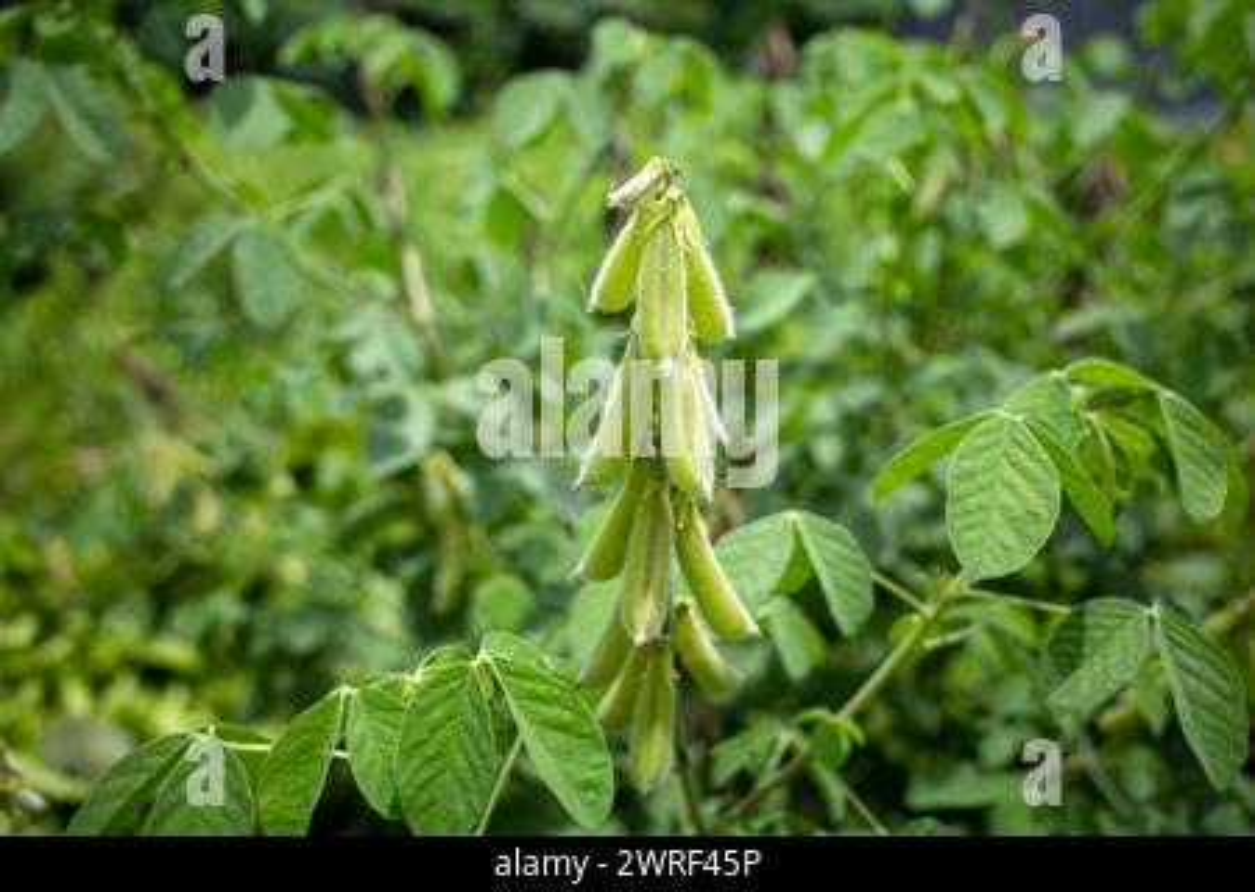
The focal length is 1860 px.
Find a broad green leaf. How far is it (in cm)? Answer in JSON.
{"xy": [559, 740], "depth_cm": 44.3}
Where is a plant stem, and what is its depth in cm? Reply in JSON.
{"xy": [854, 701], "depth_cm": 53.1}
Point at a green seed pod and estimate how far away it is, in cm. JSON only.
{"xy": [648, 567], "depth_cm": 44.3}
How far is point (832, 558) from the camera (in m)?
0.518
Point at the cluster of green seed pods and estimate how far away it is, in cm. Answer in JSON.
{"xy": [659, 472], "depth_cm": 44.5}
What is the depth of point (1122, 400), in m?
0.515
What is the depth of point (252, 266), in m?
0.691
